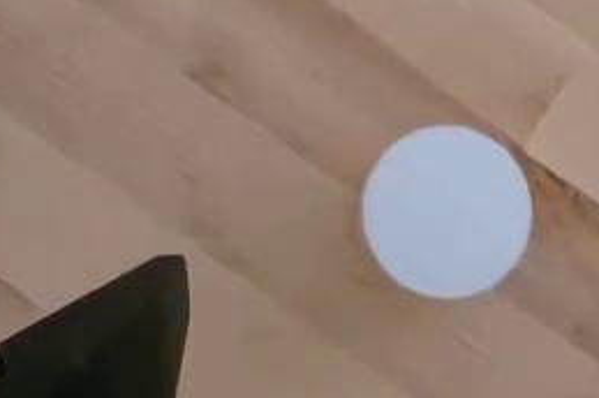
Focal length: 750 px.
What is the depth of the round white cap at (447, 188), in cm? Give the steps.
Actual size ≈ 4.4 cm
Edges: (447, 126), (447, 297)
Size in pixels = 297 − 126 = 171 px
Depth = focal length × actual size ÷ size in pixels = 750 × 4.4 ÷ 171 = 19.3 cm
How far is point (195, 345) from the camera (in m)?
0.25
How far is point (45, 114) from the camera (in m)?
0.26
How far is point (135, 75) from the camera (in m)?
0.26
